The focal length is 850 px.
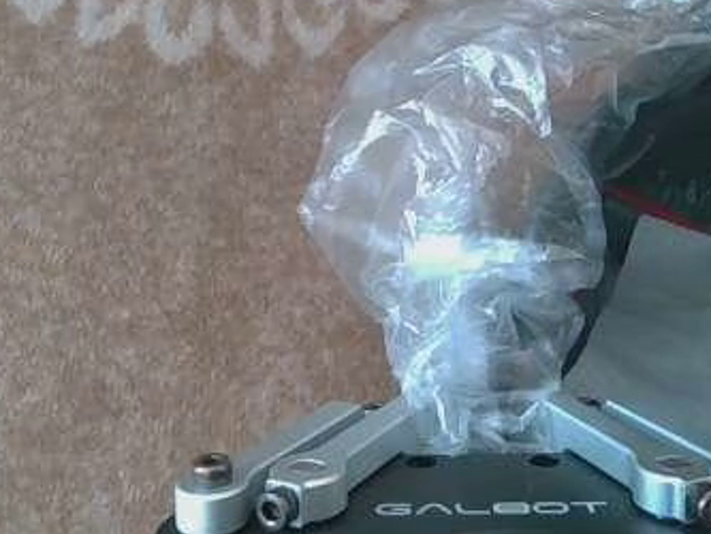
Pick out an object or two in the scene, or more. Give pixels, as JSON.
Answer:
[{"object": "clear plastic bag", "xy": [472, 221]}]

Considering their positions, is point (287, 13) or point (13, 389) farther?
point (287, 13)

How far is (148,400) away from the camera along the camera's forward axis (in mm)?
435

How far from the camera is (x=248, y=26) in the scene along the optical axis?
518mm

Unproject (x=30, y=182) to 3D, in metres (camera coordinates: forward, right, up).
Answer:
(0.465, -0.174, 0.046)

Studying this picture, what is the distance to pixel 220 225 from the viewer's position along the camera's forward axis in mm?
471

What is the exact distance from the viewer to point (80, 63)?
493mm

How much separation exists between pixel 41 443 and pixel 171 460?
0.061m

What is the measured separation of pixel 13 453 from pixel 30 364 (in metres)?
0.043

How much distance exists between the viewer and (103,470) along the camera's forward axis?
42.1cm

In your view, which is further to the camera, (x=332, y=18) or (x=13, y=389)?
(x=332, y=18)

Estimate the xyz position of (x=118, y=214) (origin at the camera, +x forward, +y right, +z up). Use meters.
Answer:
(0.466, -0.127, 0.029)

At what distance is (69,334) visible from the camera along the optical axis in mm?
441

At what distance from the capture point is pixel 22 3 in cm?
50.2

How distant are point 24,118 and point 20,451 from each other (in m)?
0.181

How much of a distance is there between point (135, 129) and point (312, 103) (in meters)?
0.103

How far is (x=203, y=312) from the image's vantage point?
17.86 inches
